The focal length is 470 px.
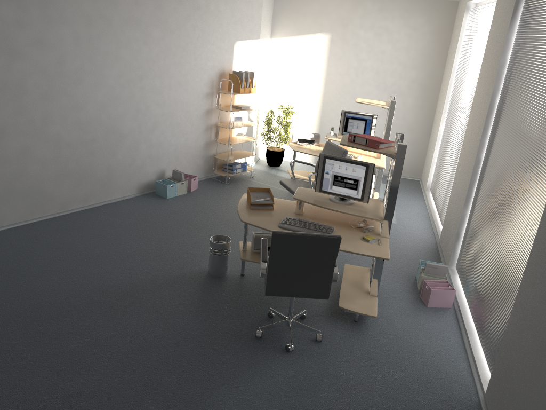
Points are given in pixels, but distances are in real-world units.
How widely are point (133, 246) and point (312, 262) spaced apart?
2484 millimetres

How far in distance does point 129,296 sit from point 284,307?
1391mm

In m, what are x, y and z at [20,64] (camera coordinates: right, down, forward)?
(-2.60, -1.44, 4.88)

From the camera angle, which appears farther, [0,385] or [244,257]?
[244,257]

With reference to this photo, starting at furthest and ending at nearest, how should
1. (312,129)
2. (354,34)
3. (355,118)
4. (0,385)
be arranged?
(312,129) → (354,34) → (355,118) → (0,385)

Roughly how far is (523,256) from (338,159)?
1711 millimetres

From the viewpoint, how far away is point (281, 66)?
842 centimetres

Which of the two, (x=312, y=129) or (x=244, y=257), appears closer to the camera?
(x=244, y=257)

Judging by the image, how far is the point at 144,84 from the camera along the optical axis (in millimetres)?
6115

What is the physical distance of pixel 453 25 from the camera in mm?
7639

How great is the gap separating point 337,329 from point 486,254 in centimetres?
146

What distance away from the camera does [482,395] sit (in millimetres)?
3408

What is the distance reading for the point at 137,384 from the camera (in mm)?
3235

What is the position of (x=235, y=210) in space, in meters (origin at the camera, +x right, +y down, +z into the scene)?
(-0.50, 0.08, 6.37)

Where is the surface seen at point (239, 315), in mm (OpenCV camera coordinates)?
(-294, 957, 4110)

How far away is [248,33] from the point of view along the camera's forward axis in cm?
733

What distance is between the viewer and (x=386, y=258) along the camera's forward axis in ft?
12.3

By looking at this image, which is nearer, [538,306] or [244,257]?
[538,306]

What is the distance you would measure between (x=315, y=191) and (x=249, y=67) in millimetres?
3782

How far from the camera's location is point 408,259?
546 cm

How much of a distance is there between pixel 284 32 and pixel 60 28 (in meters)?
4.15

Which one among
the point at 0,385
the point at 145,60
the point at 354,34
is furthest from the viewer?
the point at 354,34

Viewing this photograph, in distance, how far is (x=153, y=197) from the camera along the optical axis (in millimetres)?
6548
